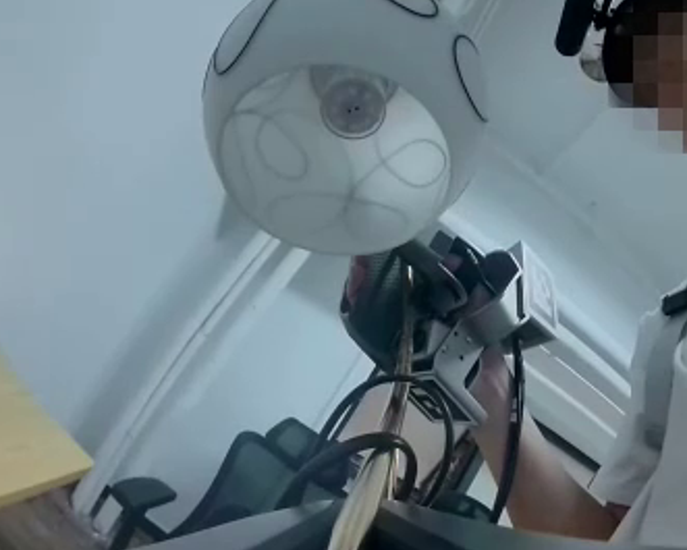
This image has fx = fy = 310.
camera-to-surface at (x=165, y=100) distance	0.97 m
lens-to-surface at (x=602, y=301) distance	1.94 m
depth at the surface at (x=308, y=304)	1.60 m
